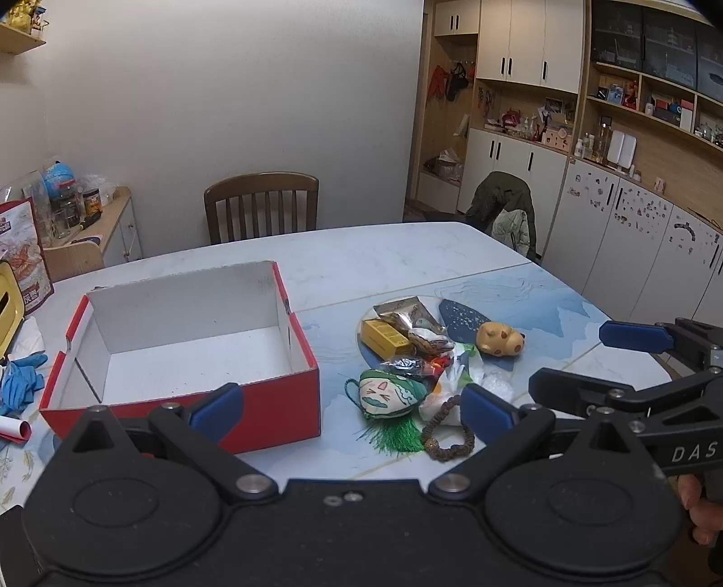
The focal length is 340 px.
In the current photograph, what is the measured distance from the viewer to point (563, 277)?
6.594 ft

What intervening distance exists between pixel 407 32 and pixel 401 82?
0.260 m

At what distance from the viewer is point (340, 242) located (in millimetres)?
742

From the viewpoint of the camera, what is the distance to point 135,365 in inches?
15.13

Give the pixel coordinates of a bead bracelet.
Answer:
[444, 434]

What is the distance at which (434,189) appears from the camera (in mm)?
3024

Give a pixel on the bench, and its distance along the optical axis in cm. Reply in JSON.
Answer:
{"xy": [406, 262], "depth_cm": 68.5}

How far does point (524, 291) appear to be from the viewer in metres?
0.626

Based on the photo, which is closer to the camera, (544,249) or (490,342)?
(490,342)

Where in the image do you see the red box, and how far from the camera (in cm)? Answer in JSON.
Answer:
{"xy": [272, 406], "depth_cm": 28.0}

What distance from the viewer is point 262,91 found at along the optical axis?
41.16 inches

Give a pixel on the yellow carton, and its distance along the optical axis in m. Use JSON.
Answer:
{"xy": [389, 341], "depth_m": 0.419}

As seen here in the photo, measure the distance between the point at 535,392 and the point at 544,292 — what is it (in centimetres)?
58.6

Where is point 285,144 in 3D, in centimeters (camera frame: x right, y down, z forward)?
(-27.6, -65.0, 121.2)

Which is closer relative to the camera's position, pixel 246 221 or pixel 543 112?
pixel 246 221

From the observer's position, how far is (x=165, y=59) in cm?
79.9

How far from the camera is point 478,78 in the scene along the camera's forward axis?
2145 mm

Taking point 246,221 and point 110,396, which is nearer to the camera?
point 110,396

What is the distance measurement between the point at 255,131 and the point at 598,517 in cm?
137.2

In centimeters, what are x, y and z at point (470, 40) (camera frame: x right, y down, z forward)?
(102.0, -236.5, 214.3)

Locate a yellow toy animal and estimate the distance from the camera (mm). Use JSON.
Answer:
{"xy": [499, 338], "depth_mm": 434}

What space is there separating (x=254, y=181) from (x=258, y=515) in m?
1.253
